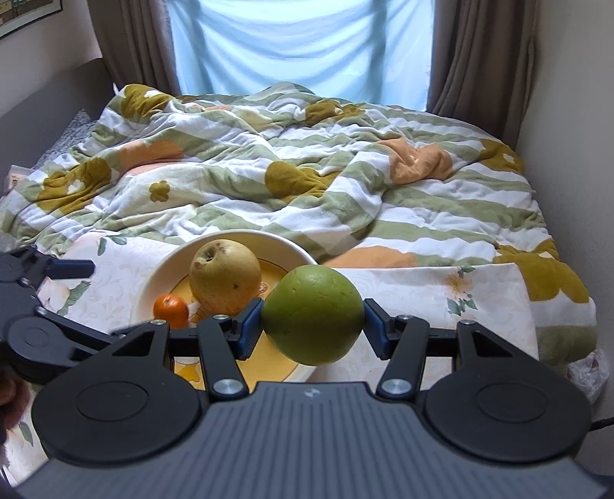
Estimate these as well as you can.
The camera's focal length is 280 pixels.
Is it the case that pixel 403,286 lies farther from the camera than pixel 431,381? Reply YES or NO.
YES

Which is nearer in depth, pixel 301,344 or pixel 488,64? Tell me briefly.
Pixel 301,344, by the look of it.

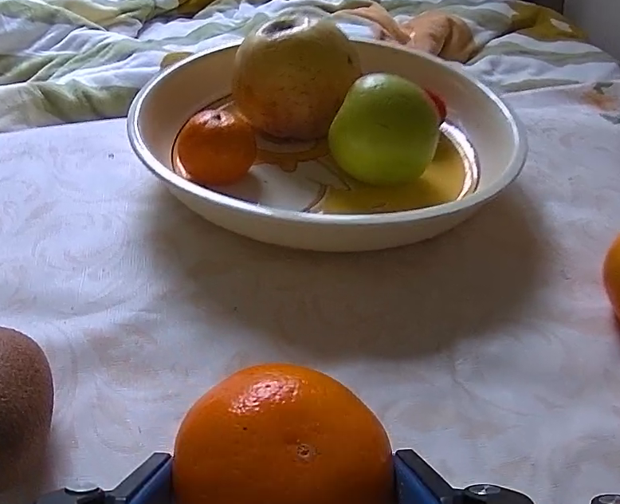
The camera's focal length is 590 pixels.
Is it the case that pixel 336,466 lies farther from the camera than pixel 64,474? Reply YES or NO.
NO

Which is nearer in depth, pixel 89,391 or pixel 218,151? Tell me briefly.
Pixel 89,391, by the look of it.

